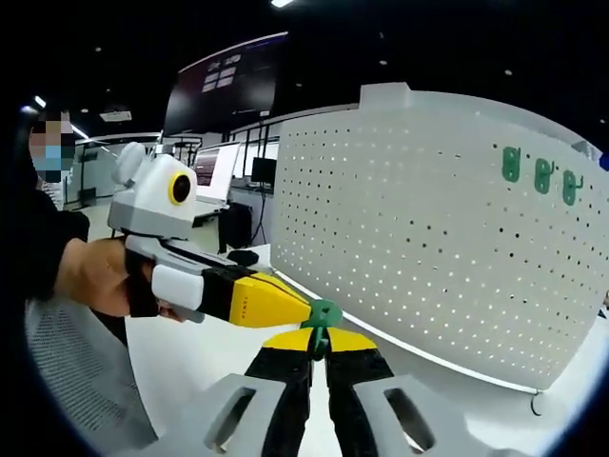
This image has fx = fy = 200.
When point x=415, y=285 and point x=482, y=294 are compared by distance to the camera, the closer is point x=482, y=294.
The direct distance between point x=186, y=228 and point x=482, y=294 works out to 35.2 centimeters.
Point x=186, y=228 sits 15.1 centimeters from the camera.
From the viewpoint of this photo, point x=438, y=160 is 21.8 centimeters away.
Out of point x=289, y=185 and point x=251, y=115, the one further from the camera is point x=251, y=115.
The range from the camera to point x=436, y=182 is 22.6 centimeters.
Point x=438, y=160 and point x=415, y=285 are 17.9 centimeters apart.
